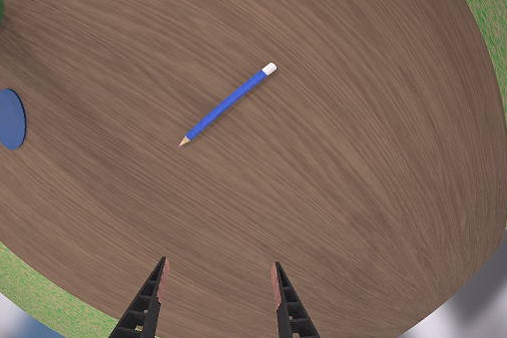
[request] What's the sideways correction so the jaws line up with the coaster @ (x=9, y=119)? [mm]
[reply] Left: 310 mm
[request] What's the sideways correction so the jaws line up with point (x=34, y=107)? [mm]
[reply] Left: 249 mm
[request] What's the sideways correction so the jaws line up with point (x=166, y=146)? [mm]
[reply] Left: 63 mm
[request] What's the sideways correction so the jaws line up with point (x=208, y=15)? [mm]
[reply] Left: 16 mm
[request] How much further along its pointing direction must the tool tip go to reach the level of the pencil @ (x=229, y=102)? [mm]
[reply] 122 mm
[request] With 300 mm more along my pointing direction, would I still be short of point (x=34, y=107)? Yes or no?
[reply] No
